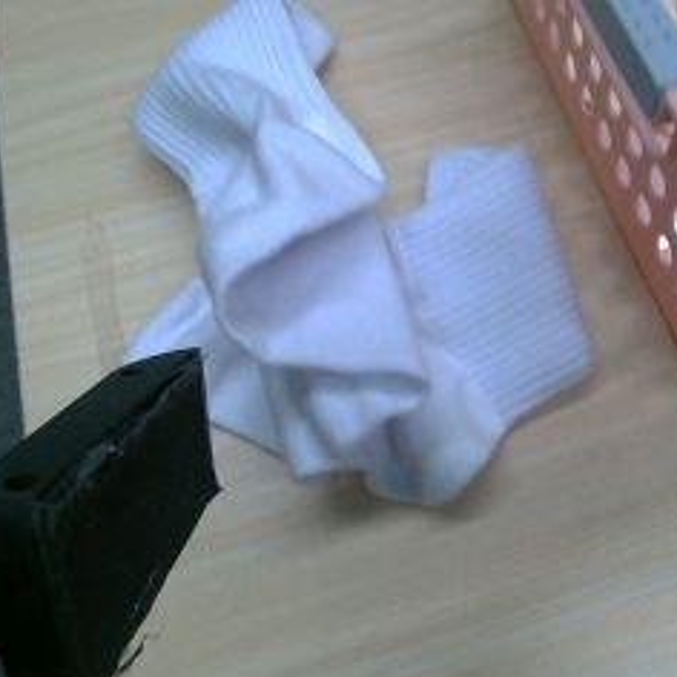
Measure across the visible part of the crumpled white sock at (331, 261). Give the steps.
Actual size ≈ 15.7 cm
Endpoints: (145, 143), (546, 398)
Size in the image = √((546 - 145)² + (398 - 143)²) = 475 px
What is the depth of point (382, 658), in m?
0.174
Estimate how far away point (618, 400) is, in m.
0.197
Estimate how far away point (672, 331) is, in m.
0.203
